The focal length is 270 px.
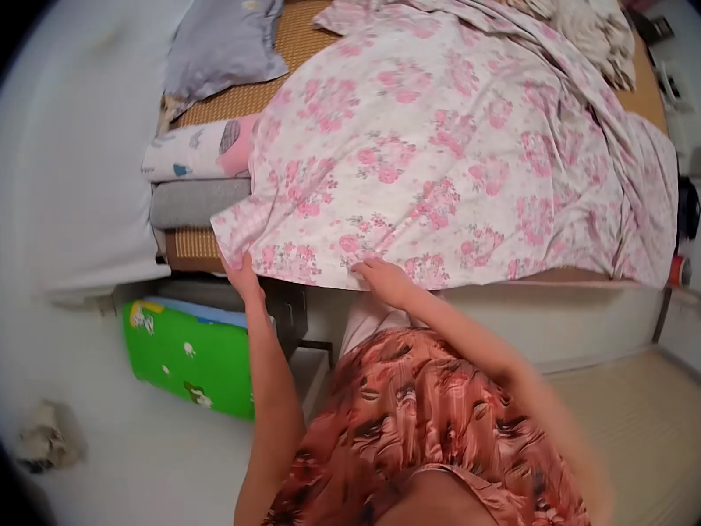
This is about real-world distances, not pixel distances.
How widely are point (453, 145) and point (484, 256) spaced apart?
0.994 ft

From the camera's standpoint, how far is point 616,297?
3.306 ft

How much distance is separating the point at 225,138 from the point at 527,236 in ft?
2.79

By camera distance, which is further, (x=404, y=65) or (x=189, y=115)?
(x=189, y=115)

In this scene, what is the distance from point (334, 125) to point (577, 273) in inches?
32.36

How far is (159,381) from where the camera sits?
2.153 feet

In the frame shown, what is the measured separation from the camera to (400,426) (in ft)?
0.79

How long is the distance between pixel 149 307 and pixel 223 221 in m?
0.47

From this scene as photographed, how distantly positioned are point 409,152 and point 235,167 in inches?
16.91

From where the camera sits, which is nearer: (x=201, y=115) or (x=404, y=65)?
(x=404, y=65)

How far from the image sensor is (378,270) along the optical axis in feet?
1.57

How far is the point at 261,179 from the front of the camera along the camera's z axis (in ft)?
1.64

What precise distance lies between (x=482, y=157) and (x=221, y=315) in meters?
0.82

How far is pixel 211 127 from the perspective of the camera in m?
0.58

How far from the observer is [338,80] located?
1.672 feet

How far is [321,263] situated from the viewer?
55.7cm

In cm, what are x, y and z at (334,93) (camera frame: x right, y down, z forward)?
(-4.3, -38.1, 52.0)

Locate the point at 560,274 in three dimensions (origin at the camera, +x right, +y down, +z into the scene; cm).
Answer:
(64.4, 3.5, 64.7)

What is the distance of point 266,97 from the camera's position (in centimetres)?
65.8

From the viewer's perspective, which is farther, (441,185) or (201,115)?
(201,115)

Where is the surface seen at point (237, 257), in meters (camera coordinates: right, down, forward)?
(-0.237, -0.012, 0.529)
